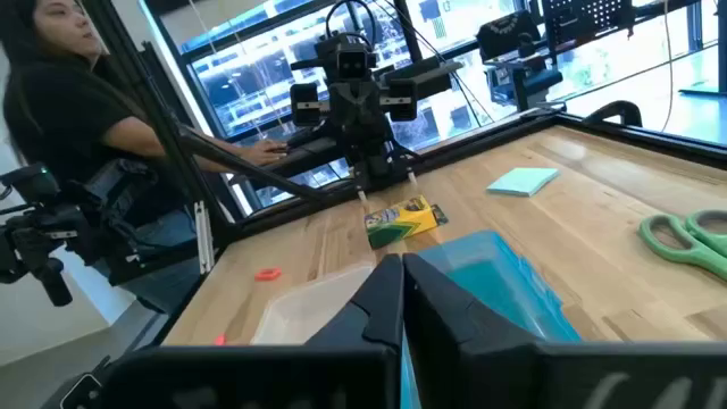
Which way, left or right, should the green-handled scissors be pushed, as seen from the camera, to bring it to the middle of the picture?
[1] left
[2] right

[1] left

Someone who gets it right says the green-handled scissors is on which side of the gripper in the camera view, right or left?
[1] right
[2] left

[1] right

